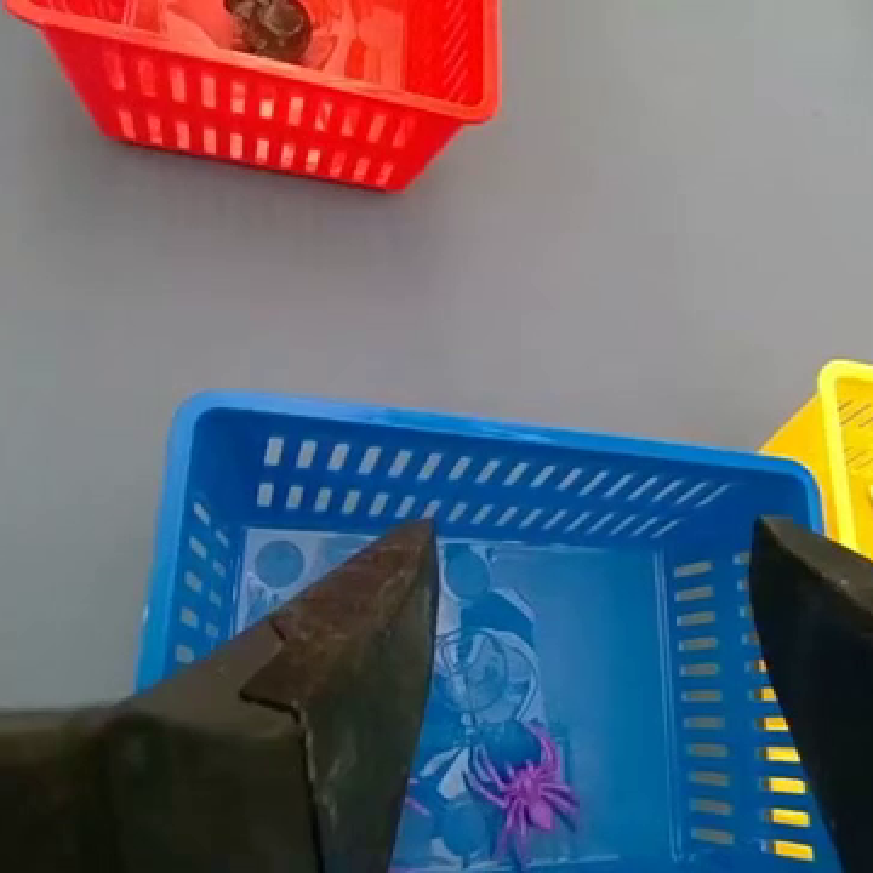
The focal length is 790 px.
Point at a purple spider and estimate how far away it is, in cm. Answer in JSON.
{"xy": [529, 791], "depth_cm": 20.0}
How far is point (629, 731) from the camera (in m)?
0.219
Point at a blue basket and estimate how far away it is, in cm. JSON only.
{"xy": [600, 670], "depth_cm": 22.2}
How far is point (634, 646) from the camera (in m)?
0.228
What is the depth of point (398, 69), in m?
0.263
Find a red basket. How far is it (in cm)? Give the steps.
Pixel: (178, 95)
Edges: (81, 95), (498, 95)
Size in pixels = 498 - 81 = 417 px
Actual size: about 10.6 cm
Distance = focal length * actual size / size in pixels = 790 * 10.6 / 417 = 20.1 cm
